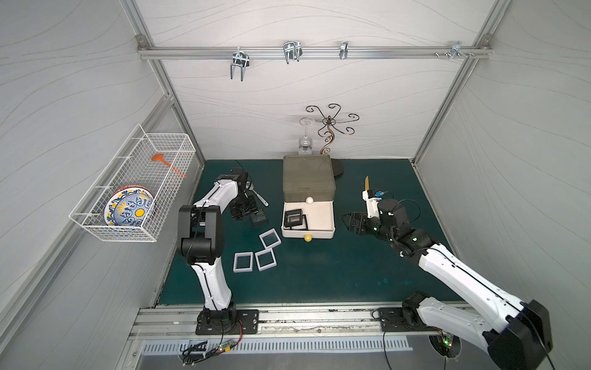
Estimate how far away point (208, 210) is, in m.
0.529
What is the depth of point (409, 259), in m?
0.557
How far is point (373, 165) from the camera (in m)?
1.208
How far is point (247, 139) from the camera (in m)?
1.170
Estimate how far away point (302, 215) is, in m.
0.896
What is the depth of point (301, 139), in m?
0.976
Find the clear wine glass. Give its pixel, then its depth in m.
(305, 145), 0.989 m
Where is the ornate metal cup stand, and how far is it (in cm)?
(329, 122), 94.6 cm
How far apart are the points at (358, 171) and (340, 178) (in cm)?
10.8
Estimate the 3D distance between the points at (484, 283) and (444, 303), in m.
0.194
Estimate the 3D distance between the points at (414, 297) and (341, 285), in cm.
24.8
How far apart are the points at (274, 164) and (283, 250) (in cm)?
35.2
